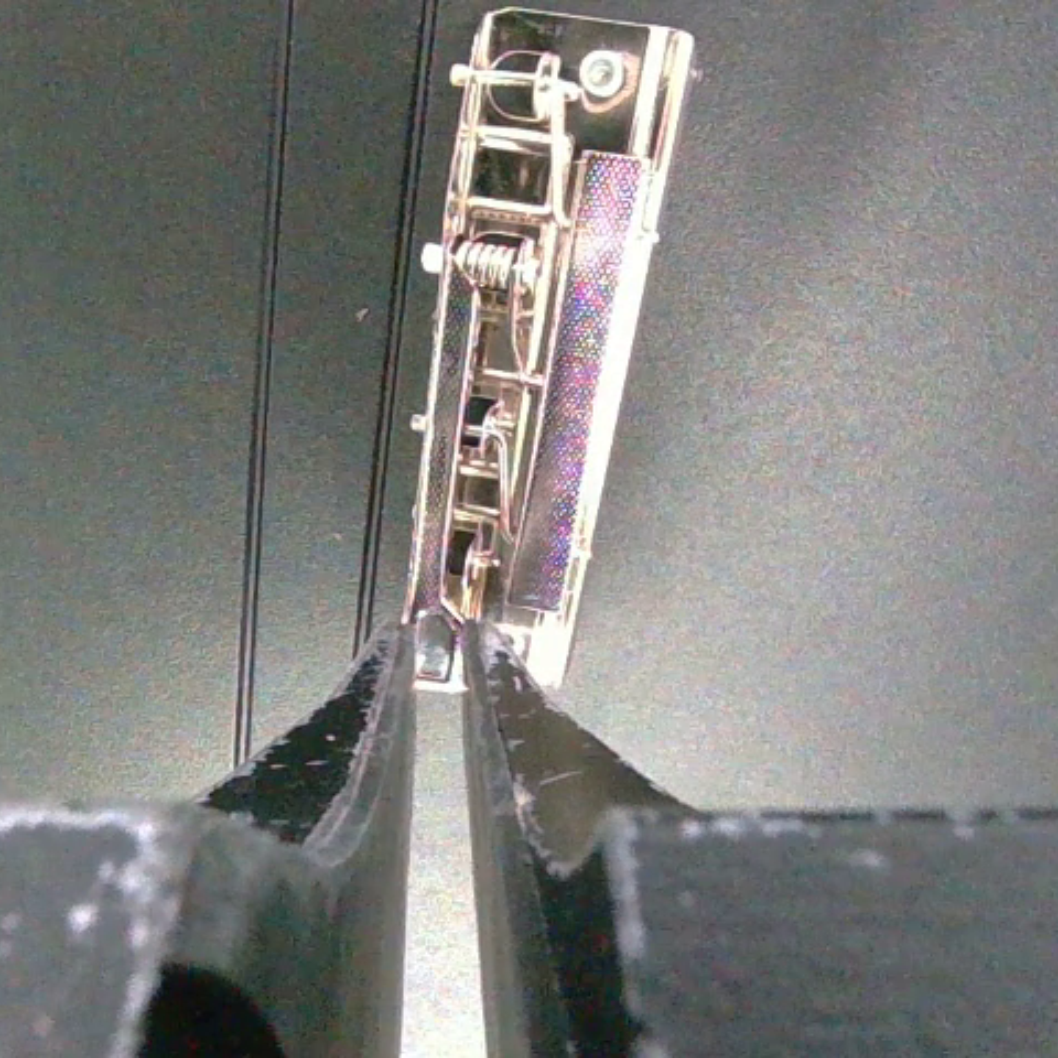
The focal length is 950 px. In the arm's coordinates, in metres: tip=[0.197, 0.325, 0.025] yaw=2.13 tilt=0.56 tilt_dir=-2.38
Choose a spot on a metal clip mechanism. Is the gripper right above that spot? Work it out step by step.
Metal clip mechanism: pixel (574, 82)
Spot straight below the gripper: (448, 609)
Offset right in the picture ≈ 0.018 m
Offset up in the picture ≈ 0.081 m
Picture right, in the arm's axes = (cos(yaw), sin(yaw)) = (cos(2.13), sin(2.13)) = (-0.531, 0.848)
Picture up, in the arm's axes = (-sin(yaw), cos(yaw)) = (-0.848, -0.531)
Move = offset right × picture right + offset up × picture up = 0.018 × (-0.531, 0.848) + 0.081 × (-0.848, -0.531) = (-0.078, -0.028) m
New position = tip + move = (0.197, 0.325) + (-0.078, -0.028) = (0.119, 0.297) m
Distance to move = √((-0.078)² + (-0.028)²) = 0.083 m
Lined up (within 0.02 m)? 0.083 ≥ 0.02, so no
